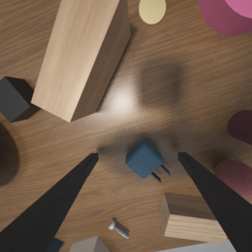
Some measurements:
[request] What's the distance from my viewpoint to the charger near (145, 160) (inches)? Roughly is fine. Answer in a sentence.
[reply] Relative to the camera, the charger near (145, 160) sits at a depth of 4 inches.
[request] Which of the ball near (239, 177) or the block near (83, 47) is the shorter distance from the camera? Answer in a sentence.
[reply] Weighing the ball near (239, 177) against the block near (83, 47) for camera distance, the nearer is the block.
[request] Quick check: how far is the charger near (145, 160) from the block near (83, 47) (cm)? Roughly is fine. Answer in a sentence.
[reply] The estimated distance from the block near (83, 47) to the charger near (145, 160) is 9 centimeters.
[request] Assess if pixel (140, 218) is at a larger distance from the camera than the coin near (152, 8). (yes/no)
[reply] yes
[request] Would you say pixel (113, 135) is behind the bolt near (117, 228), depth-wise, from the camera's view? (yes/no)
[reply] no
